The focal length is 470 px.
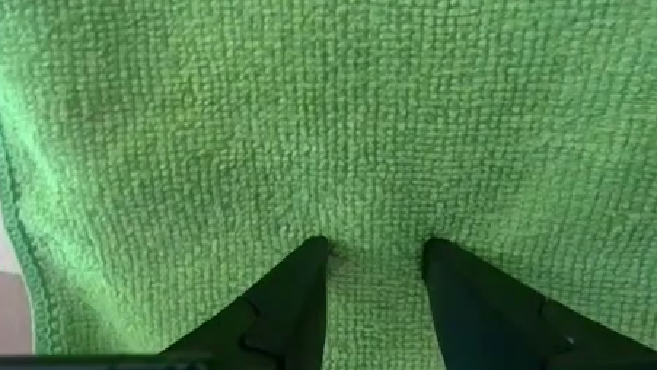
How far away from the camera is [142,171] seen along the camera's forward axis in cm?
9.9

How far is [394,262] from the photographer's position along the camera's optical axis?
10.4 cm

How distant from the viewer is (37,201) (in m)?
0.11

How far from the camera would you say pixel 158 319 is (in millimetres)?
115

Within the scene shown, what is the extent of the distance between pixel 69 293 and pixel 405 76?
3.83 inches

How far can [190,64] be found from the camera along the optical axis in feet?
0.29

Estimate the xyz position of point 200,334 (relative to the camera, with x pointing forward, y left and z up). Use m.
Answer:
(0.062, 0.017, -0.020)

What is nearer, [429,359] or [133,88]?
[133,88]

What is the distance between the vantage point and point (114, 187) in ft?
0.33

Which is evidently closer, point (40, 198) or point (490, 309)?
point (490, 309)

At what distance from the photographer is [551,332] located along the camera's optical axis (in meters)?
0.06

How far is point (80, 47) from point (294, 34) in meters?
0.04

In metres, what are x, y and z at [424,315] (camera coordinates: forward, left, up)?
(0.109, -0.022, -0.030)

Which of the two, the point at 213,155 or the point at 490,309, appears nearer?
the point at 490,309

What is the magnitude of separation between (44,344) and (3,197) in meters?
0.04

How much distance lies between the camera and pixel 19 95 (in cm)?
9.4

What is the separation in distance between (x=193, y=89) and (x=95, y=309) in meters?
0.07
